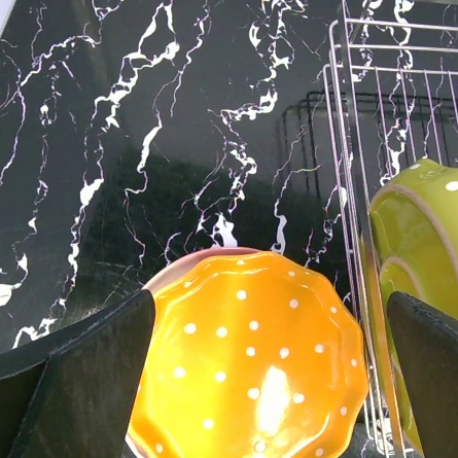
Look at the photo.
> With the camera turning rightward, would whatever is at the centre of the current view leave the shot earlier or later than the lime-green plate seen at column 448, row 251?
earlier
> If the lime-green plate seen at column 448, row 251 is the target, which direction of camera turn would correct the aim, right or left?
right
